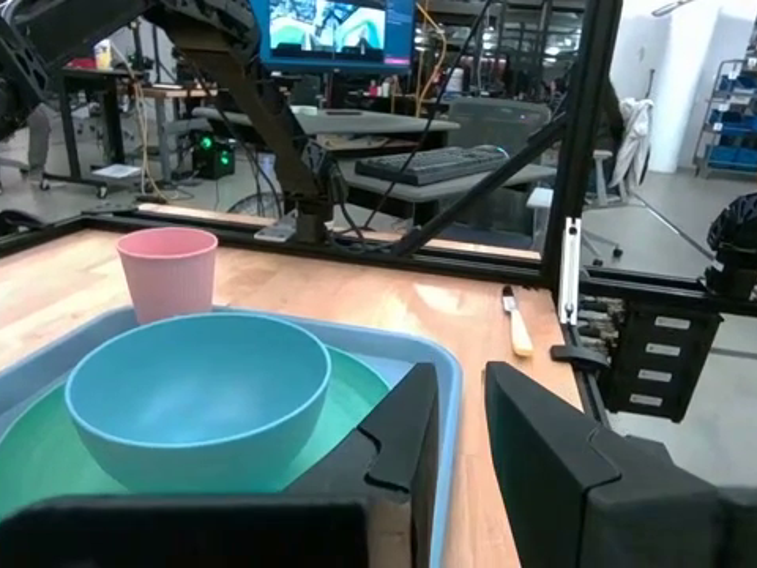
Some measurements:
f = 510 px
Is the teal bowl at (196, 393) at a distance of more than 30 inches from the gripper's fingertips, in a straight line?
no
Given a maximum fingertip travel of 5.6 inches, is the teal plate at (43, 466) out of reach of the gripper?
yes
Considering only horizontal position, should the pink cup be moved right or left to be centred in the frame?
right
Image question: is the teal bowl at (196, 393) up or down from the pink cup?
down
